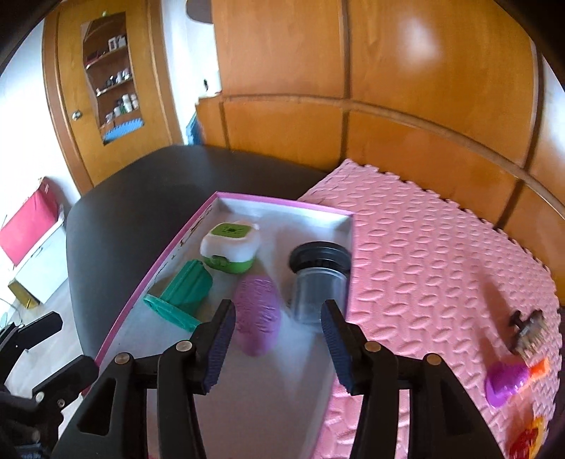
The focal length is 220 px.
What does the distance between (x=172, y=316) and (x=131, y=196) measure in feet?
1.48

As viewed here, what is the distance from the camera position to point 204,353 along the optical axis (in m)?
0.07

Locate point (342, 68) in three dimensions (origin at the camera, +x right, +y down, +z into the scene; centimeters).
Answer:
(12.2, -34.0, 29.9)

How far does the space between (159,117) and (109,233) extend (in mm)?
1609

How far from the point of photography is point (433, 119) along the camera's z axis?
0.847 ft

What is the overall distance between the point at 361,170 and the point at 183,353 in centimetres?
42.0

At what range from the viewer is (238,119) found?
54.2 centimetres

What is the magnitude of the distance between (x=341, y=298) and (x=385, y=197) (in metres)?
0.24

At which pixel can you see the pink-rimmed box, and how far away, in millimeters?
(283, 207), 269 millimeters

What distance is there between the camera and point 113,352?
0.14m

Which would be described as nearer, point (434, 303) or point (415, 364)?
point (415, 364)

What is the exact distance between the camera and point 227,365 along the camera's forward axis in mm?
159

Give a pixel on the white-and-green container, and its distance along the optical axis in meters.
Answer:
[231, 247], 0.187 meters

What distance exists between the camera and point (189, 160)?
22.98 inches

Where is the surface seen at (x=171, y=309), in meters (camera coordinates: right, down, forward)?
(-0.086, 0.051, 0.155)

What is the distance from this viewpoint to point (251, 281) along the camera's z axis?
0.19 metres

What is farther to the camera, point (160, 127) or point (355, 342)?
point (160, 127)

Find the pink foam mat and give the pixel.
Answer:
(441,265)

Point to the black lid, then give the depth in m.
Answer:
(319, 256), 0.174 m

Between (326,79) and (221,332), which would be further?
(326,79)

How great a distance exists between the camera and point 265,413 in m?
0.13
